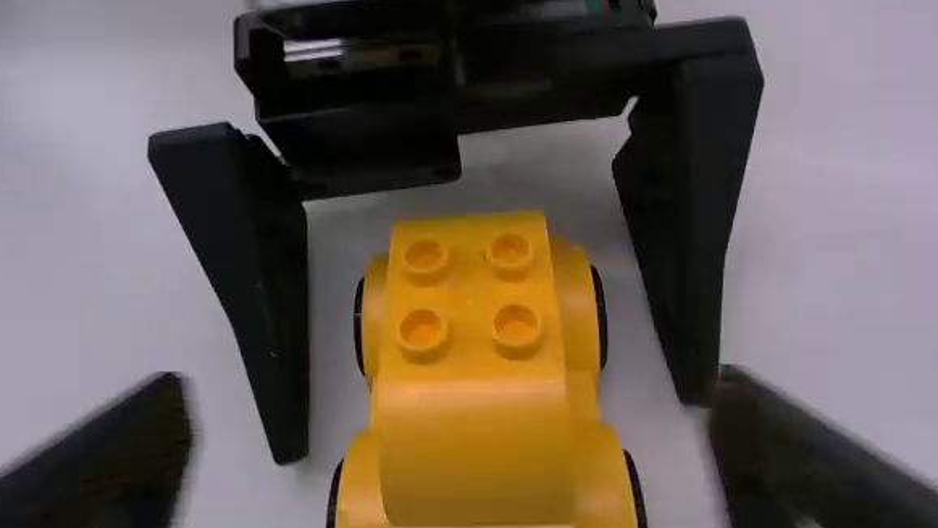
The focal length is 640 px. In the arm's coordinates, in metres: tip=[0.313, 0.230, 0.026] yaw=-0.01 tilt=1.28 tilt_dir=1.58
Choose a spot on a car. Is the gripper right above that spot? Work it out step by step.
Car: pixel (477, 377)
Spot straight below the gripper: (450, 426)
Gap right in the image ≈ 0.004 m
Gap up in the image ≈ 0.008 m
Image right, in the arm's axes = (cos(yaw), sin(yaw)) = (cos(-0.01), sin(-0.01)) = (1.000, -0.010)
Image up, in the arm's axes = (-sin(yaw), cos(yaw)) = (0.010, 1.000)
Move = gap right · image right + gap up · image up = 0.004 · (1.000, -0.010) + 0.008 · (0.010, 1.000) = (0.004, 0.008) m
Goal = tip + move = (0.313, 0.230) + (0.004, 0.008) = (0.317, 0.238) m
Distance to move = √(0.004² + 0.008²) = 0.009 m
Lined up (within 0.02 m)? 0.009 < 0.02, so yes
